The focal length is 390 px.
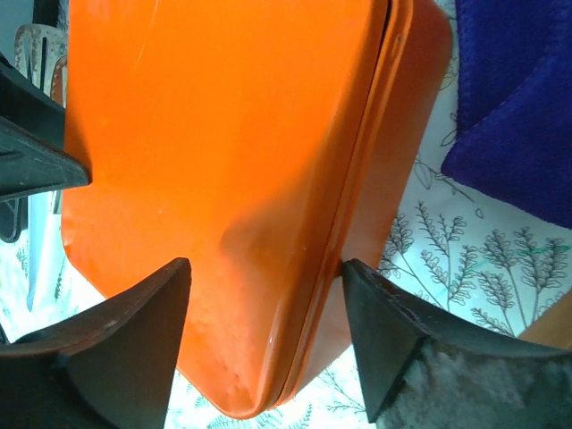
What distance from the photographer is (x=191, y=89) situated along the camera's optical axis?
6.14 inches

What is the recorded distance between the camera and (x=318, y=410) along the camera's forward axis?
0.223m

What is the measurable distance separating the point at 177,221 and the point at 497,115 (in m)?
0.132

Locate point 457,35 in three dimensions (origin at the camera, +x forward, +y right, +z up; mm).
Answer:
(155, 67, 71)

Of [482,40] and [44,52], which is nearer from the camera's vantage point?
[482,40]

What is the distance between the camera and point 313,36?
11.7 centimetres

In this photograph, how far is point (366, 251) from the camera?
0.157 meters

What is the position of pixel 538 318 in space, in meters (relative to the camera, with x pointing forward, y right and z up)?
(0.154, 0.099, -0.041)

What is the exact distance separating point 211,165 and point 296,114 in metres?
0.046

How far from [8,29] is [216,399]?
1.455 feet

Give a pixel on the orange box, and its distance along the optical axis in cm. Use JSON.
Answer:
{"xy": [217, 134], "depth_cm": 14.9}

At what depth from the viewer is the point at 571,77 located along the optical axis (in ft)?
0.396

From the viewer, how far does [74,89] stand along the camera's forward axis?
0.218 meters

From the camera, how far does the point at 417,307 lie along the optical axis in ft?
0.310

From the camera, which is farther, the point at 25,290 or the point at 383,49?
the point at 25,290

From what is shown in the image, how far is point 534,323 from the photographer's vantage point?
155 mm

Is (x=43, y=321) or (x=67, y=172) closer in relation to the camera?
(x=67, y=172)

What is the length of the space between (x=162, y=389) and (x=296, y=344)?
0.051 metres
